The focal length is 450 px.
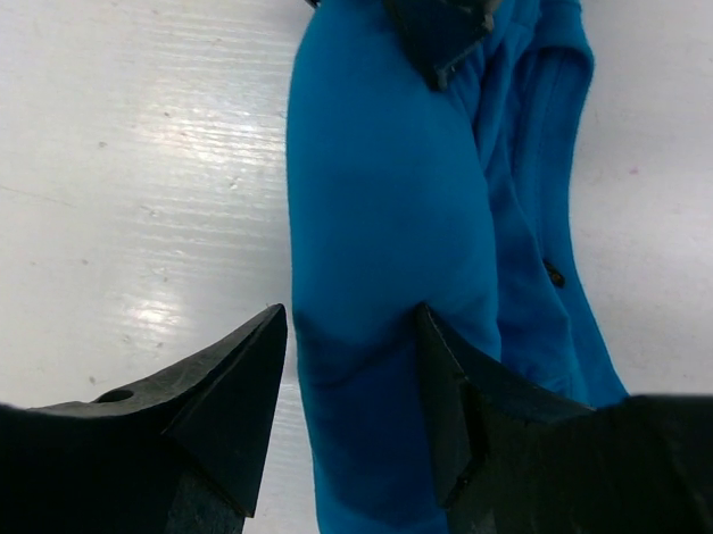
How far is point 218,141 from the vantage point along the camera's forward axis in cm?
17.6

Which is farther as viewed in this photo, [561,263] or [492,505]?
[561,263]

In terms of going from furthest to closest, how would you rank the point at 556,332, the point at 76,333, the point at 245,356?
the point at 76,333 → the point at 556,332 → the point at 245,356

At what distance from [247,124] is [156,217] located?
0.053m

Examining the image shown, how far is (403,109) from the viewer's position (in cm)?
13.3

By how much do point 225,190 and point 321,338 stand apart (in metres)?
0.077

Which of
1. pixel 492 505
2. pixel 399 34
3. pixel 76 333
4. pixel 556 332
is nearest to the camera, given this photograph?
pixel 492 505

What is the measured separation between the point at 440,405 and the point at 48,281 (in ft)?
0.566

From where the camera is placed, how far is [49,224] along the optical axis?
183 millimetres

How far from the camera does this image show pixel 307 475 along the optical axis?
7.55 inches

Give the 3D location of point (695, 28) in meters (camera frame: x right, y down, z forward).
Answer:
(0.127, -0.089, 0.163)

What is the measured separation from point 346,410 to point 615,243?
0.406ft

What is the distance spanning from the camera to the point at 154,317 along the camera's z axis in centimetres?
18.6

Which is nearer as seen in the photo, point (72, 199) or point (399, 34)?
point (399, 34)

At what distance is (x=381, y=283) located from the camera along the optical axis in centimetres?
13.7

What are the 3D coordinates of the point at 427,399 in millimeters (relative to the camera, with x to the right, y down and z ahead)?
(20, 37, 124)

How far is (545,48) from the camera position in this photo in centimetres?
16.0

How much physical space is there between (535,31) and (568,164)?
5.0 cm

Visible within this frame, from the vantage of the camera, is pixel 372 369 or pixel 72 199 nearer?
pixel 372 369

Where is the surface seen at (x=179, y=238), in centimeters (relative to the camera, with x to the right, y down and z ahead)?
(-7.2, -1.2, 18.2)

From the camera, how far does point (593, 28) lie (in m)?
0.165

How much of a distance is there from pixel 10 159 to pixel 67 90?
0.121ft

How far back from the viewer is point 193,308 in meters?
0.185
